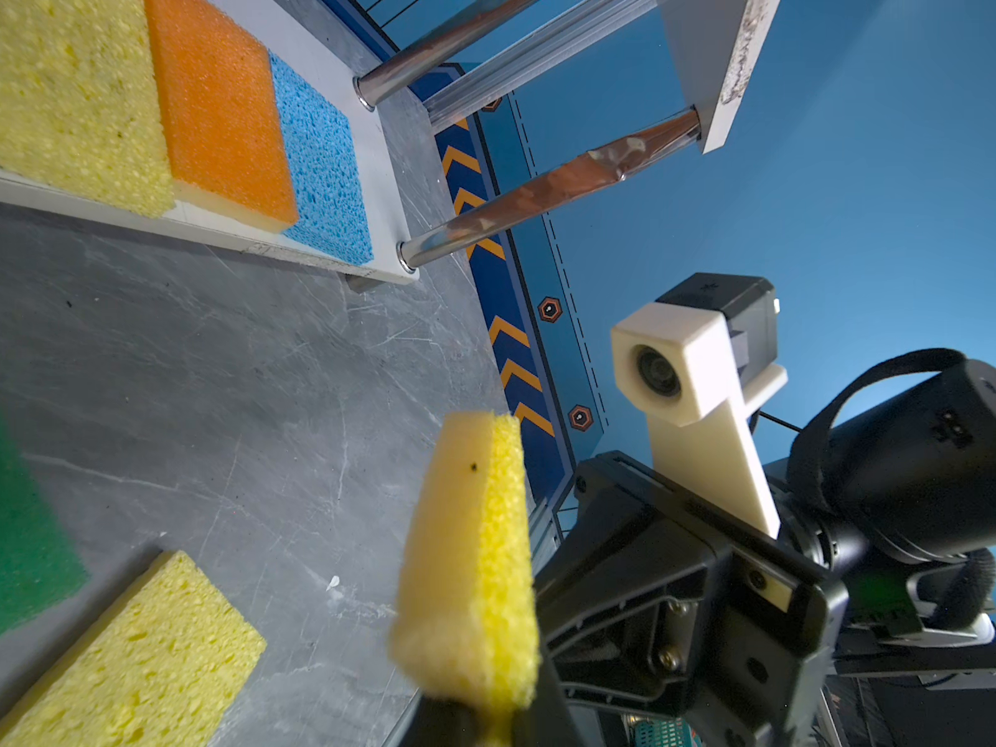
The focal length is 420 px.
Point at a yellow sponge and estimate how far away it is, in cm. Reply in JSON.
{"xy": [151, 675], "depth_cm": 19.3}
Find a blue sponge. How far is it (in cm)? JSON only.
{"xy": [333, 224], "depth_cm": 29.4}
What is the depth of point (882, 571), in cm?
20.1
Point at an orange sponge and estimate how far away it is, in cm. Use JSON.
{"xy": [230, 167], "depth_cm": 22.0}
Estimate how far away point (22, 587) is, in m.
0.16
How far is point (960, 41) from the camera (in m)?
0.56
